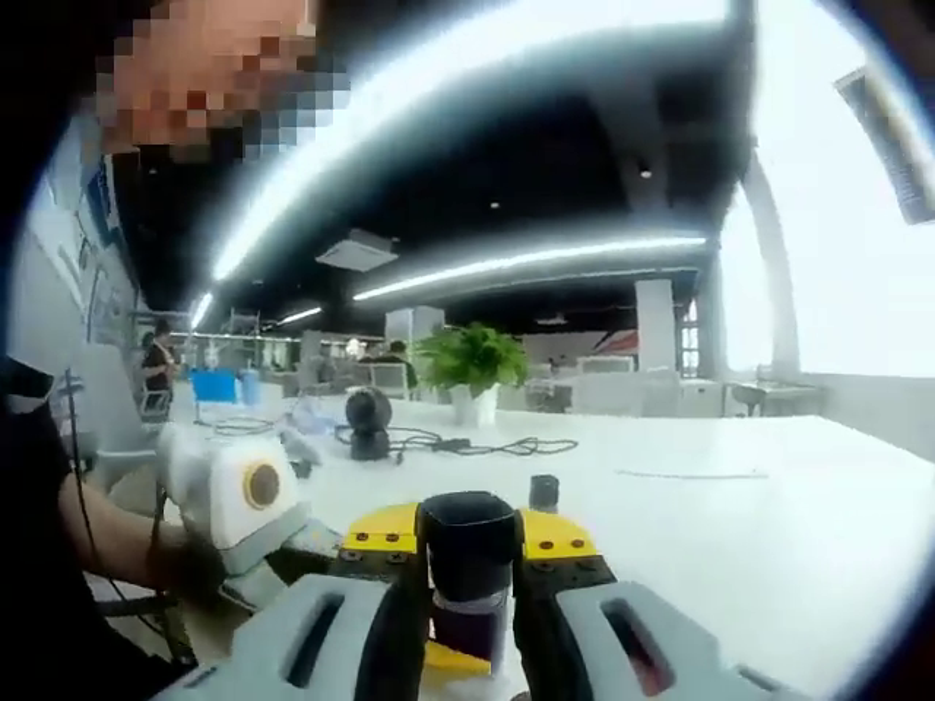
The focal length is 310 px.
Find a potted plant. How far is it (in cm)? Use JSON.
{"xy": [475, 358], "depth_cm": 88.5}
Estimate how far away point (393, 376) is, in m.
3.422
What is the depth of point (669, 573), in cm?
18.6
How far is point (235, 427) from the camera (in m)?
0.661
